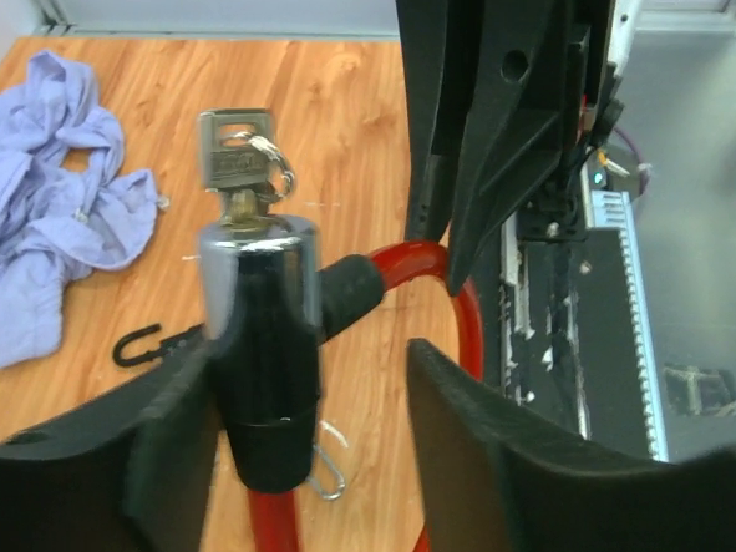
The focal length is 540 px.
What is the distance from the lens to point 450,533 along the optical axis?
9.7 cm

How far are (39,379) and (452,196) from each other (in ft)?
1.62

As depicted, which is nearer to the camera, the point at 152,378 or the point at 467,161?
the point at 152,378

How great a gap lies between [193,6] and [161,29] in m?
0.08

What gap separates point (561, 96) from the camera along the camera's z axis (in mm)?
201

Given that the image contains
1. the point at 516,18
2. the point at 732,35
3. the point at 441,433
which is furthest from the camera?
the point at 732,35

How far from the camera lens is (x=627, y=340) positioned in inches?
20.46

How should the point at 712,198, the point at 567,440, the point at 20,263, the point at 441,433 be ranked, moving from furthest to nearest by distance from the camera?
the point at 712,198
the point at 20,263
the point at 441,433
the point at 567,440

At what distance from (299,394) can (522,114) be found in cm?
14.4

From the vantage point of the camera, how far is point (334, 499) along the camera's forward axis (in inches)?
17.82

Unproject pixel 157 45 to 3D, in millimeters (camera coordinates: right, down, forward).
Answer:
(-314, -343, 773)

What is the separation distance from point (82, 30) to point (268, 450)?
952 mm

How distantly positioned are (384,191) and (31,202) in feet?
1.30

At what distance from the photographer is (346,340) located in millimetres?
528

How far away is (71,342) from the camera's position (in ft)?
1.74

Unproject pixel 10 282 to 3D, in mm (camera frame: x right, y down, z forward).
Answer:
(-366, 6, 516)

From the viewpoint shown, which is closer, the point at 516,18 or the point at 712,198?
the point at 516,18

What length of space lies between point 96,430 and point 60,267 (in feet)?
1.76

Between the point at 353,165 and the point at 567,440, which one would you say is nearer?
the point at 567,440

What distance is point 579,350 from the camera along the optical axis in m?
0.52

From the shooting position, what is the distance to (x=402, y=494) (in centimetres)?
45.5

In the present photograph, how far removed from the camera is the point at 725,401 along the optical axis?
490mm

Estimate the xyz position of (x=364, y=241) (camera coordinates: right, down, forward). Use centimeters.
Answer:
(-0.6, -3.8, 58.6)
